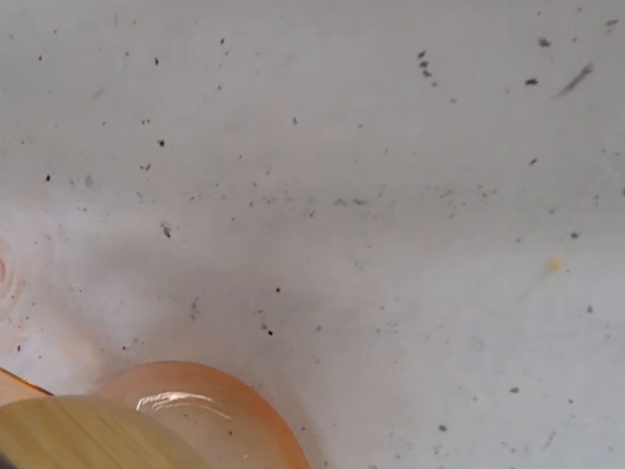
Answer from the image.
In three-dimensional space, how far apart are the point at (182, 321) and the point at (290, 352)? Roughly 1.7in.
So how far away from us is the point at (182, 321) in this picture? Maybe 9.4in.
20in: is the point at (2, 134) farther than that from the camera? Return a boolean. false
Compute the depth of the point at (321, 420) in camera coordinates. That's 8.8in.
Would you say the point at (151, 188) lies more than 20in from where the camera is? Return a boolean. false
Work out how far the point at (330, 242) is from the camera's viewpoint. Looks like 9.2in.
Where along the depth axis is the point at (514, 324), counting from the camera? 8.6in, roughly.
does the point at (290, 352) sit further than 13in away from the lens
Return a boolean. false
